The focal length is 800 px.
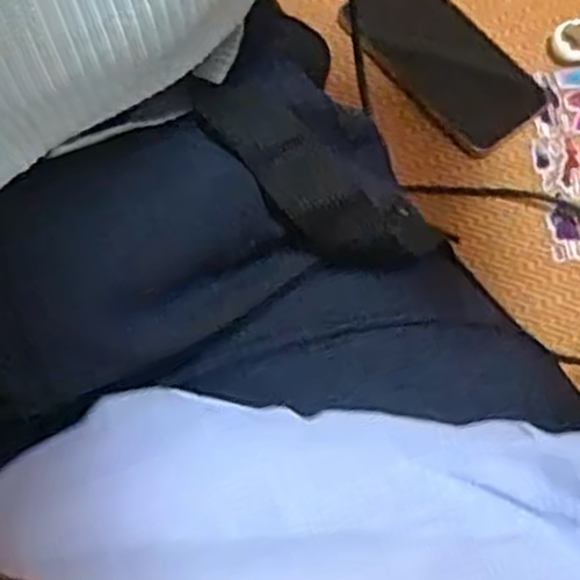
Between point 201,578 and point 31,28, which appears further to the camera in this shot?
point 201,578

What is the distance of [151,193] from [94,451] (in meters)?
0.118

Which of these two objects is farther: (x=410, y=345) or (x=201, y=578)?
(x=410, y=345)

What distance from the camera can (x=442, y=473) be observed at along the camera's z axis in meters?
0.301

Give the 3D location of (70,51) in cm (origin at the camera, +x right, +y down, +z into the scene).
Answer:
(-5.9, -6.4, 21.3)

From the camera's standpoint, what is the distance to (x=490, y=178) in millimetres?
615

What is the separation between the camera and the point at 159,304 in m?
0.374

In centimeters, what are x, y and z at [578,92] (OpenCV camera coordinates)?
(21.5, -14.8, 64.5)

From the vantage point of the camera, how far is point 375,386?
38.5cm

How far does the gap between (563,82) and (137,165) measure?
420 millimetres

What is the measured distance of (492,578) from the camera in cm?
26.2

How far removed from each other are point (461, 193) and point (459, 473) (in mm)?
353

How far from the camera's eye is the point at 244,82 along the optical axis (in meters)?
0.336

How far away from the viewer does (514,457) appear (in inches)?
11.76

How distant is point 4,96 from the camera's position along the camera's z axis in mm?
217

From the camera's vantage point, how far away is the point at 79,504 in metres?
0.339

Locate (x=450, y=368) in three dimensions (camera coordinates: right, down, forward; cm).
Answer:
(7.3, 3.7, 38.0)

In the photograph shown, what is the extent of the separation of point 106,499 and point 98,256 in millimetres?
111

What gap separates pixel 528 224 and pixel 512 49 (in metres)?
0.146

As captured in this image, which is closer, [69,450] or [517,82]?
[69,450]

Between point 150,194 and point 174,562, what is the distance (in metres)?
0.157

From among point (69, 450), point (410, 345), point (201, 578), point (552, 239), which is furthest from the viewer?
point (552, 239)

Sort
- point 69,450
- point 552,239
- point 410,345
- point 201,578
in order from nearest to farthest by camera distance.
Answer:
point 201,578, point 69,450, point 410,345, point 552,239
